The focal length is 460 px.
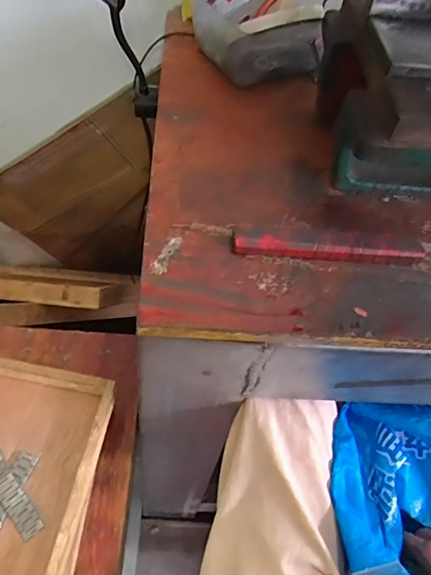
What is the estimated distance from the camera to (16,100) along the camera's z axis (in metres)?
0.722

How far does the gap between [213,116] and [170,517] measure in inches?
29.06

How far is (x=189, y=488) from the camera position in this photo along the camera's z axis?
29.31 inches

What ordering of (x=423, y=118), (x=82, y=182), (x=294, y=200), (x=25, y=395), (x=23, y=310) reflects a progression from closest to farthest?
(x=423, y=118), (x=294, y=200), (x=25, y=395), (x=23, y=310), (x=82, y=182)

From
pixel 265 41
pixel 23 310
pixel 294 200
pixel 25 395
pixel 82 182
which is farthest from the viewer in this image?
pixel 82 182

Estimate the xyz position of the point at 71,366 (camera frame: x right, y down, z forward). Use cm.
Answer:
(-17.6, 9.7, 55.1)

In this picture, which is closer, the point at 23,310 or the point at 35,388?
the point at 35,388

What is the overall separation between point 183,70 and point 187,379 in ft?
1.181

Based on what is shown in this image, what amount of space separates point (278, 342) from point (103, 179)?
2.060 feet

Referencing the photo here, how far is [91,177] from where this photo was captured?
85.1 centimetres

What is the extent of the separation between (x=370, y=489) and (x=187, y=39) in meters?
0.552

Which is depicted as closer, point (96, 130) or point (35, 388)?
point (35, 388)

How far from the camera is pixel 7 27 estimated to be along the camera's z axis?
0.636 meters

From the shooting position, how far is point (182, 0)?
0.615 meters

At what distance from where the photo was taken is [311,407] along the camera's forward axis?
434mm

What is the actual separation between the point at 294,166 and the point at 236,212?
0.084 meters

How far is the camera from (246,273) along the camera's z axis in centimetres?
36.3

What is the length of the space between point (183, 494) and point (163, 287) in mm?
553

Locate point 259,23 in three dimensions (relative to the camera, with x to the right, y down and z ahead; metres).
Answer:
(0.042, -0.256, 0.448)

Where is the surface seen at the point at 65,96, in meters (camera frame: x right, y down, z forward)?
(-0.235, -0.298, 0.701)

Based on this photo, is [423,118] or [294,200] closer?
[423,118]

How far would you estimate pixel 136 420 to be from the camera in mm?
499

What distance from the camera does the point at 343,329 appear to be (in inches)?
13.43
